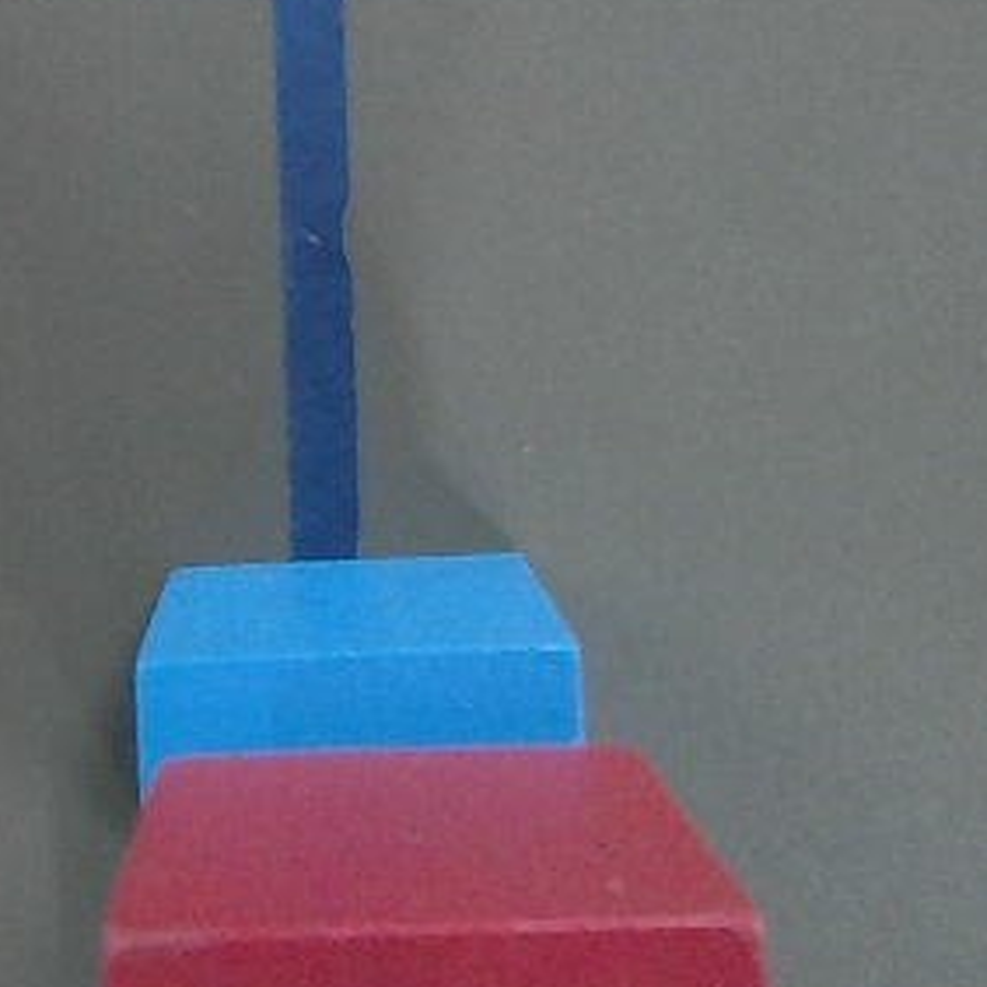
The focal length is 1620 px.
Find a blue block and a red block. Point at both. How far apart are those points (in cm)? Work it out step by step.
Blue block: pixel (393, 652), depth ≈ 18.3 cm
Red block: pixel (400, 932), depth ≈ 12.6 cm
Difference in the image plane ≈ 0.9 cm
Depth difference = 18.3 - 12.6 = 5.7 cm
Total distance = √(difference in the image plane² + depth difference²) = √(0.9² + 5.7²) = 5.8 cm
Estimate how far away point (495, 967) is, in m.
0.13
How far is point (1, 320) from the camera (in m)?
0.23
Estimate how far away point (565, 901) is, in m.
0.13
